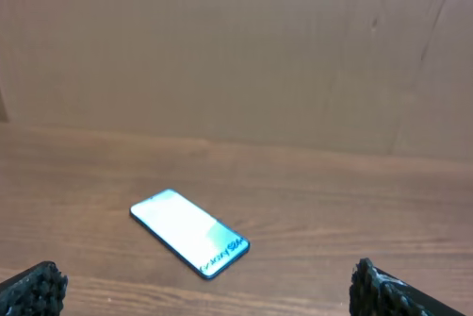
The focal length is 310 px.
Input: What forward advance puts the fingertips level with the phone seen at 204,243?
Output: Around 22.0 cm to go.
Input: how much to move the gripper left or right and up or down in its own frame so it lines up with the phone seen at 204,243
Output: Go 0.7 cm to the left and 16.8 cm down.
